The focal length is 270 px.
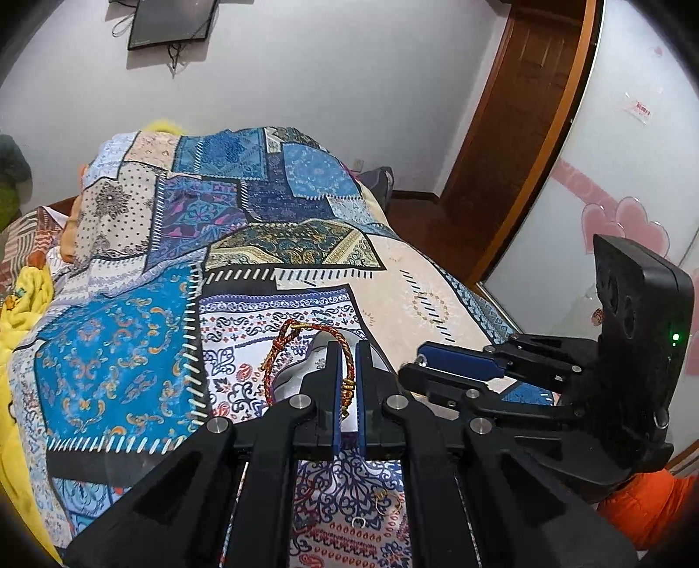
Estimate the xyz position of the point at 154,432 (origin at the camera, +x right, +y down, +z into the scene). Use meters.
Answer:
(-0.148, 0.114, 0.138)

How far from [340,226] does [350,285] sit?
0.450 feet

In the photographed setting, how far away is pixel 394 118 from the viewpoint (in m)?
1.543

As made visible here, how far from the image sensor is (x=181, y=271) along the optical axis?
10.84 inches

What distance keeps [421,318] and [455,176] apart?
203.1 cm

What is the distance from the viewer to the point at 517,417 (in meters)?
0.091

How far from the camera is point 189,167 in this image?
53.9cm

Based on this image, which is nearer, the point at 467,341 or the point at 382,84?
the point at 467,341

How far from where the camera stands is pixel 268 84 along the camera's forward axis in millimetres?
1063

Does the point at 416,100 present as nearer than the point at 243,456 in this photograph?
No

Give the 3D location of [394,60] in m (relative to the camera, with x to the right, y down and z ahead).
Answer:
(0.268, -1.344, 1.201)

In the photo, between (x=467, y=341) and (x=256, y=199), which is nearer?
(x=467, y=341)

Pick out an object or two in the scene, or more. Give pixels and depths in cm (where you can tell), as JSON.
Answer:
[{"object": "yellow blanket", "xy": [18, 306]}, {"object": "wooden door", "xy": [524, 109], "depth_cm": 125.2}, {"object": "tin", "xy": [315, 354], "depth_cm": 20.2}]

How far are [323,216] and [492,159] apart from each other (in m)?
1.655

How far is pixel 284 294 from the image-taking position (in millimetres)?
281

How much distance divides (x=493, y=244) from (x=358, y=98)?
3.725ft

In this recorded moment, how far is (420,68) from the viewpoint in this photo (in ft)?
4.255

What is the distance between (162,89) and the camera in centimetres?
79.0
